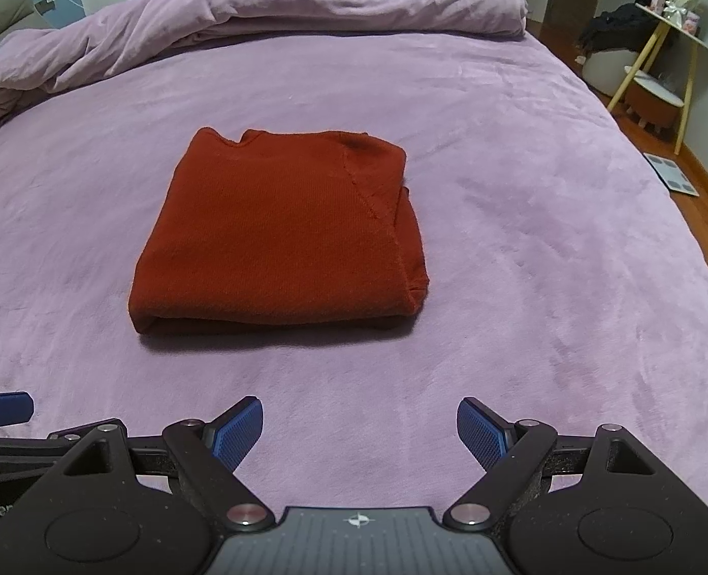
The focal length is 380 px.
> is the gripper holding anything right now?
no, nothing
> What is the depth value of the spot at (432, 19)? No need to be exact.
700 mm
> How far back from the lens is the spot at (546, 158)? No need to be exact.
424 mm
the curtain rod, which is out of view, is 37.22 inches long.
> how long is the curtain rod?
37.22 inches
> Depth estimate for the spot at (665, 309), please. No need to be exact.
283 mm
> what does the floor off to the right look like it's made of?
it looks like it's made of reddish-brown wood.
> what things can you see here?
folded rust-colored clothing, a bed with a lilac cover, a small table with slanted legs, a flat pale panel on the floor, gripper fingers
